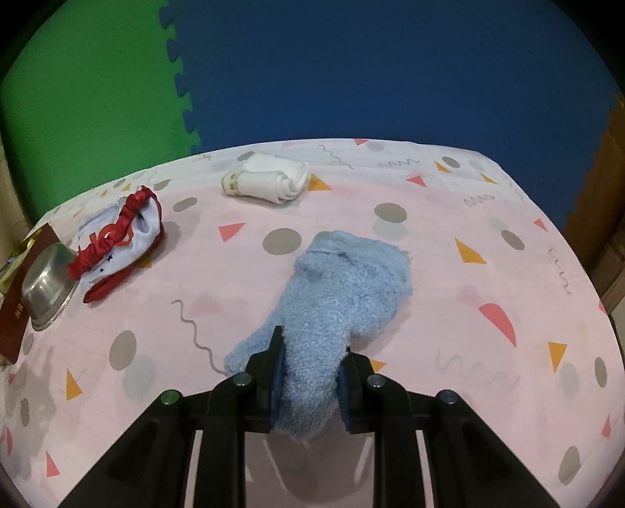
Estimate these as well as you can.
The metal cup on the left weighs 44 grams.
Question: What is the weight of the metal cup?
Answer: The metal cup weighs 44 grams.

Question: Along the camera's depth axis, how much farther is the spot at pixel 495,140 than the spot at pixel 323,397?
Answer: 22.1 cm

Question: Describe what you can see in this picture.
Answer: A black two-fingered gripper reaches over a table covered with a pale pink cloth printed with colourful shapes. A fuzzy light blue cloth item lies between its fingers, with a rolled white cloth, a white and red fabric item, and a metal cup further away. Green and dark blue foam mats are behind the table.

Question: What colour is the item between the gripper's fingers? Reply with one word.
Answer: Blue

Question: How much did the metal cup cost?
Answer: Can't tell from the photo.

Question: How far does the fluffy blue terry sock seen at 340,289 lie from the point of view of this shot?
Answer: 10.4 cm

Question: Distance, the fluffy blue terry sock seen at 340,289 to the spot at pixel 312,474?
Answer: 9.2 cm

